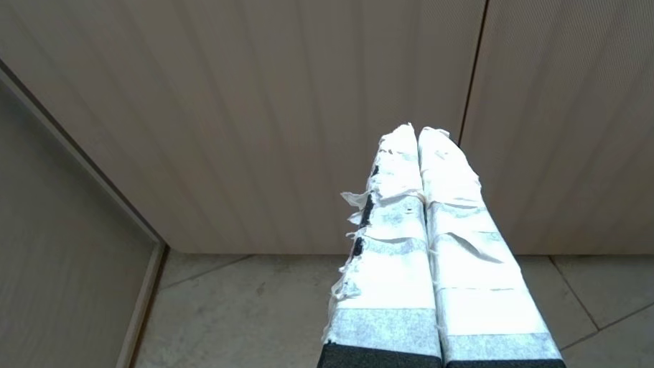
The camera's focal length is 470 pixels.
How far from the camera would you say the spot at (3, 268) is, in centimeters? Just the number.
51.4
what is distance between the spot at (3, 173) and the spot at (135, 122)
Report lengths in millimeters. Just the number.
145
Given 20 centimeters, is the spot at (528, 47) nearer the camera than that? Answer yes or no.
No.
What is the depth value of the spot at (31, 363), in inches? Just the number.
21.8
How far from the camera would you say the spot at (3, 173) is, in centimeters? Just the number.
51.2
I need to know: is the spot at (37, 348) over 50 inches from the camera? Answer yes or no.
No.
